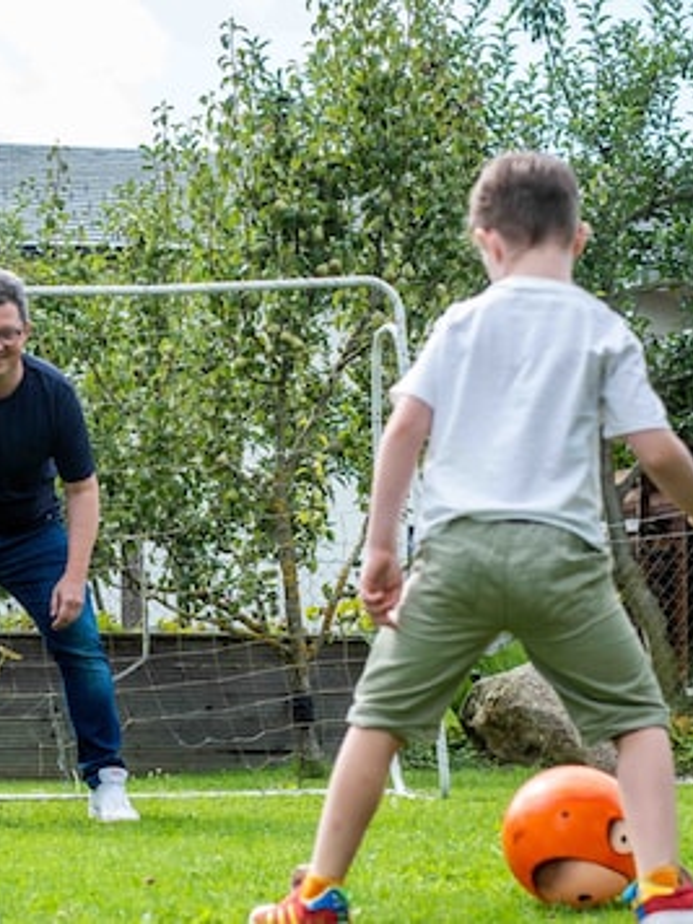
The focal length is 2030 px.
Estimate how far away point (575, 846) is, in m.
4.332
